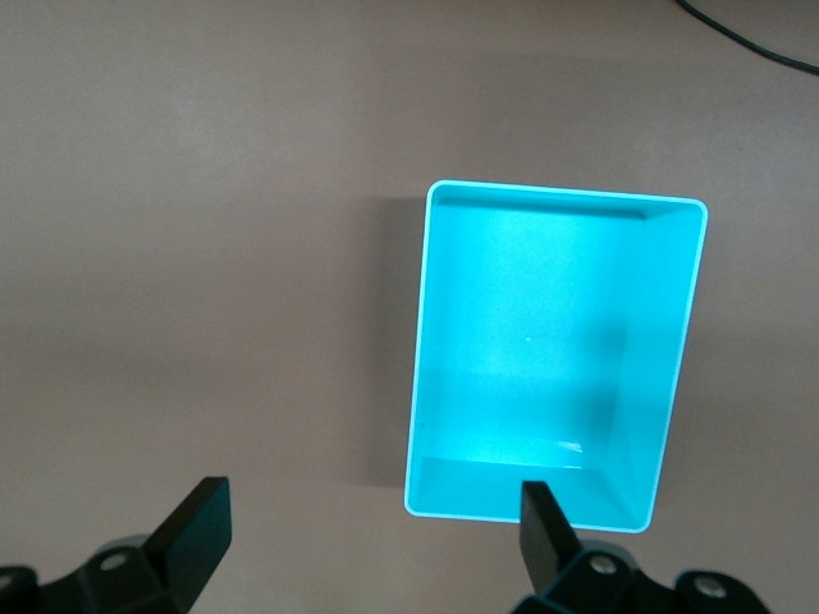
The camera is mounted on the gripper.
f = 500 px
Would moving the gripper 58 centimetres in its pointing direction leave it still before the turquoise bin at (558,291)?
No
Before grasping the turquoise bin at (558,291), should you move the gripper right?
Yes
wrist cam: the turquoise bin at (558,291) above or below the jaws' center line, how far
No need to be exact. Don't use digits.
Up by four centimetres
